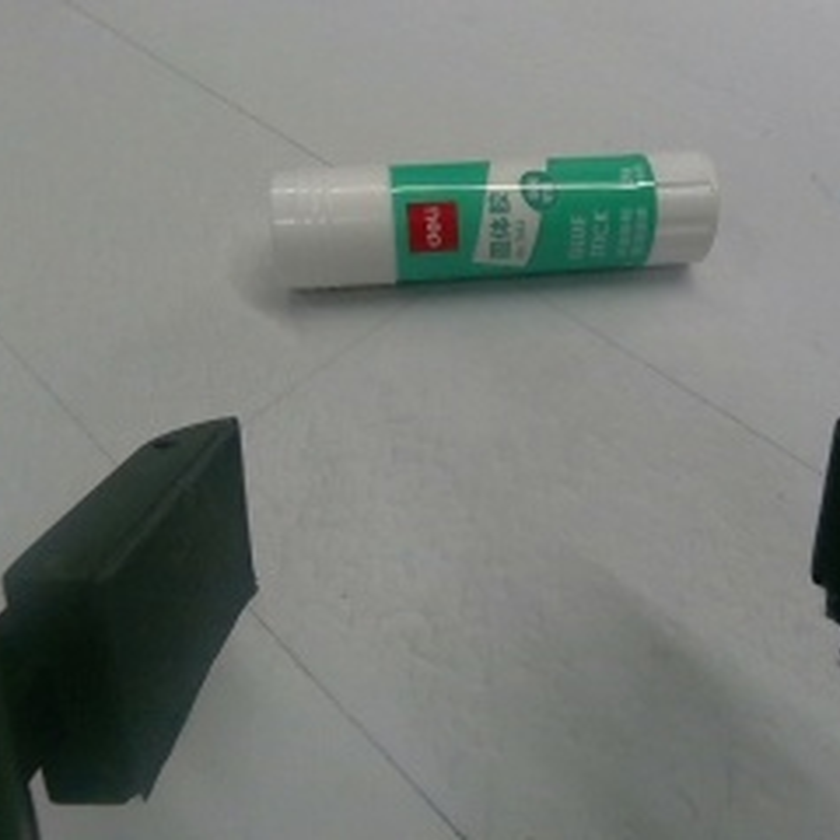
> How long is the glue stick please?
9.5 cm.
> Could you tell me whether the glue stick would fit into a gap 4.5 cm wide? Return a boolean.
True
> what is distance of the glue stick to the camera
16.0 cm.
